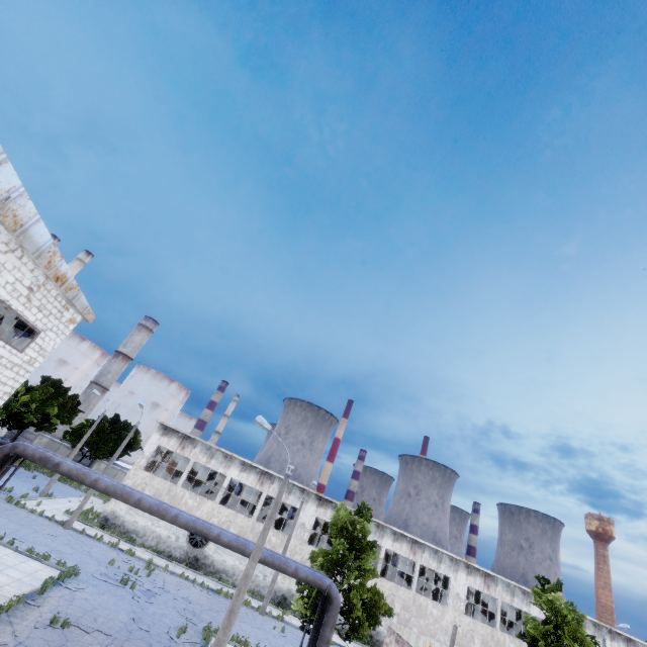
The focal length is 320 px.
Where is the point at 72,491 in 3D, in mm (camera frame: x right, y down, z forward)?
(-29995, 20097, 38625)

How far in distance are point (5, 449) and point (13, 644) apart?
24.4ft

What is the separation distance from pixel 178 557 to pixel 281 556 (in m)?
19.7

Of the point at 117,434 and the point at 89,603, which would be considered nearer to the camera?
the point at 89,603

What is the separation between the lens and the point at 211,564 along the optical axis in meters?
30.1

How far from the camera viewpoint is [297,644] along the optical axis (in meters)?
23.3

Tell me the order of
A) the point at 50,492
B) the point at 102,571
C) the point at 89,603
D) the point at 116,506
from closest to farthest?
the point at 89,603 → the point at 102,571 → the point at 116,506 → the point at 50,492

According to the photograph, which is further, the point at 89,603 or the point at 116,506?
the point at 116,506

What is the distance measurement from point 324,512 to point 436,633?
51.2 feet

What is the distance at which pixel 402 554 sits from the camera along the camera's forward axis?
113 ft

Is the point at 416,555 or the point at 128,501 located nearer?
the point at 128,501

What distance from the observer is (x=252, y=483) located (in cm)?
3378

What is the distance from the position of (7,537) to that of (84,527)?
376 inches

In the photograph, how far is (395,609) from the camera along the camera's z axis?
32.1 m

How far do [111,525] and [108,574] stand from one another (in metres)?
10.7

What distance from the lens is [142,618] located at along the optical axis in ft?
56.6

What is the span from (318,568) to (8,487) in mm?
30246

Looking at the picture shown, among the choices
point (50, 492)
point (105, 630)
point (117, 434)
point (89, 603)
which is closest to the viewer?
point (105, 630)

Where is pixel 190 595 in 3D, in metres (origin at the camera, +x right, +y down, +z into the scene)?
(-9.57, 19.61, 23.28)

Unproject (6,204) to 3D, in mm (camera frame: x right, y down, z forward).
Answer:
(-9292, -3483, 9484)

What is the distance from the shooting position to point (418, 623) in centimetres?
3206

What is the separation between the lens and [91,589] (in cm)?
1781

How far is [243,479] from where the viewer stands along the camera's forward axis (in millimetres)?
33719
